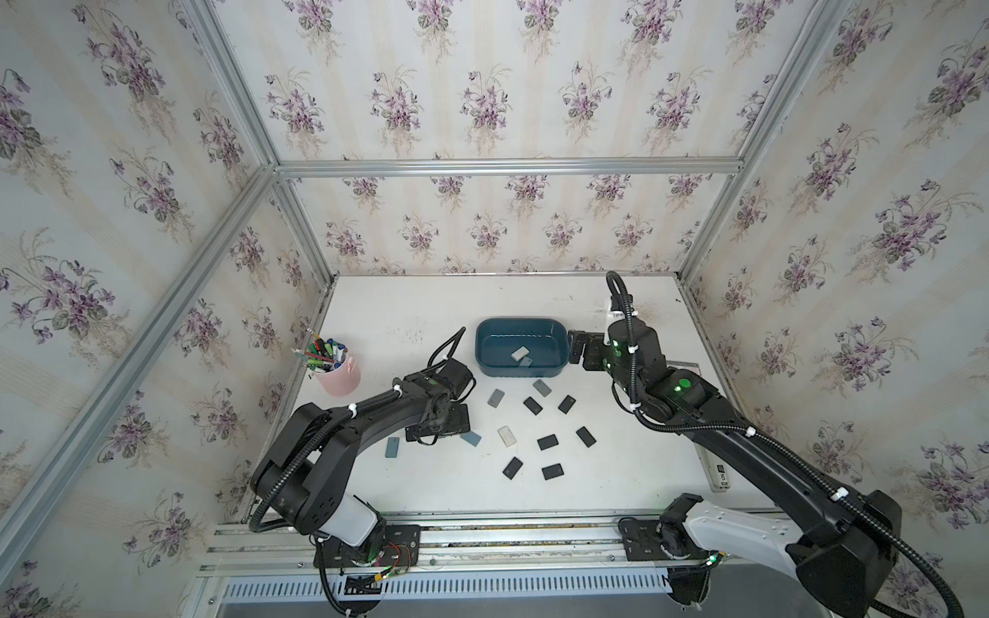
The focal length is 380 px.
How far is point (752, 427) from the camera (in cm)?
46.7
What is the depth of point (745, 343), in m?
1.015
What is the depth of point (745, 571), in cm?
71.6
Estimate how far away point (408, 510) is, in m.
0.784
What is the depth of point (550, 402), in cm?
94.2
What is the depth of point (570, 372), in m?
0.989
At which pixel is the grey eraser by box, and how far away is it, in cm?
(541, 388), 96.4 cm
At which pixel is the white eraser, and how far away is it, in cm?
(505, 432), 88.5 cm
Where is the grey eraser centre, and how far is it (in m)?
(496, 396), 0.948 m
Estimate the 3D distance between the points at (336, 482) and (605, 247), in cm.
101.1
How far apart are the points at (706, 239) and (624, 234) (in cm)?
23.9
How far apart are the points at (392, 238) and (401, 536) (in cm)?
79.6
